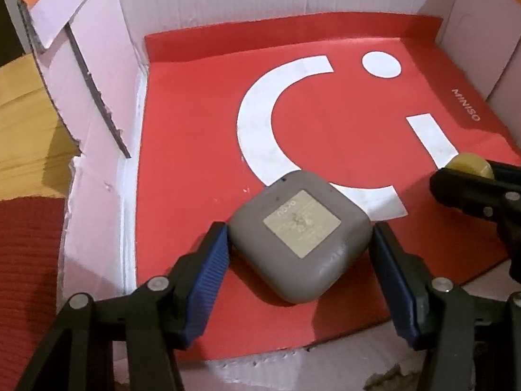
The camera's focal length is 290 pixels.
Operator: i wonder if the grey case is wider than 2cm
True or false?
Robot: True.
